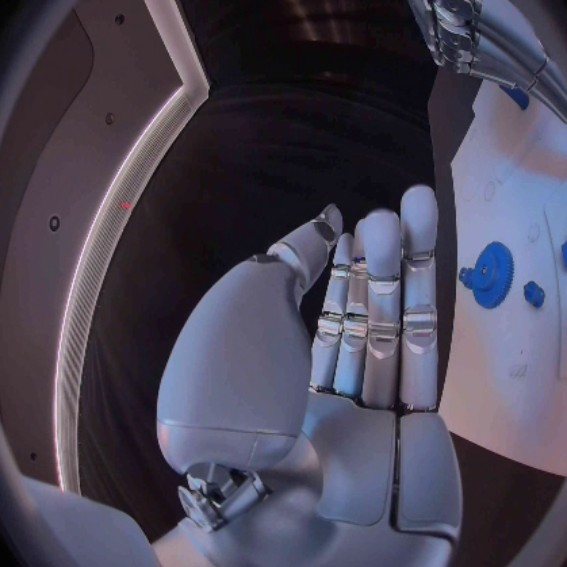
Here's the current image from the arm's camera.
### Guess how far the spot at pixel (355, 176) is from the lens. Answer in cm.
Maybe 57.4 cm.

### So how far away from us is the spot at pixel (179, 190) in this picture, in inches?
It's about 34.3 in away.

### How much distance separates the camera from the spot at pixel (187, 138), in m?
The depth is 1.025 m.

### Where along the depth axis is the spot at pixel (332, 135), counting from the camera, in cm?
64.4 cm from the camera.

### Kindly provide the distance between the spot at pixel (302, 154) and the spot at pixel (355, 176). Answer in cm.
Around 22.5 cm.

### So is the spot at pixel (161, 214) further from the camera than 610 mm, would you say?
Yes

